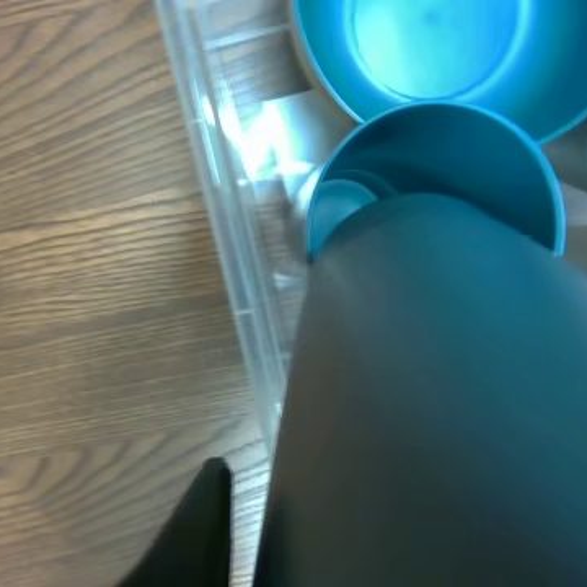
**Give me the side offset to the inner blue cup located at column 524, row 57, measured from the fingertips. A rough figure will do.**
16 centimeters right

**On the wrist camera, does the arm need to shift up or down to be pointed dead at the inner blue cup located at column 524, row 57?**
Up

